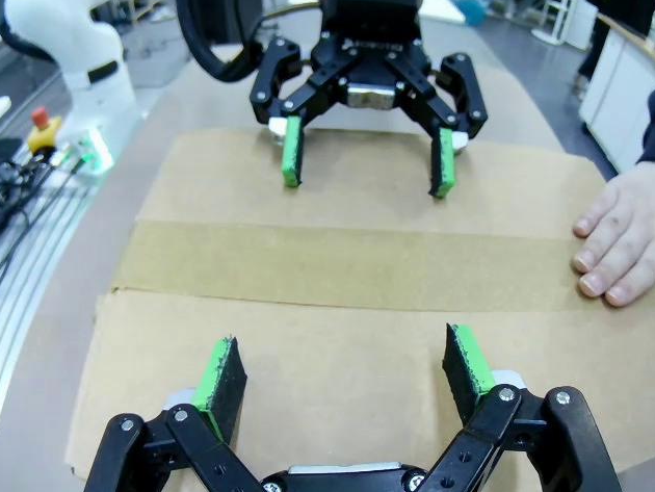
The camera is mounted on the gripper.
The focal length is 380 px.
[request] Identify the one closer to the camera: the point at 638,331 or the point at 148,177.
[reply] point at 638,331
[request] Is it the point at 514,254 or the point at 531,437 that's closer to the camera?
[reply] point at 531,437
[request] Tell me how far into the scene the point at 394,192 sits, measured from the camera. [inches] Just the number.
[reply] 8.5
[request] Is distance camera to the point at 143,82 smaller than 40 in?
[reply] No.
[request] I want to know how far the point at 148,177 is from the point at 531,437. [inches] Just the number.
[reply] 16.5
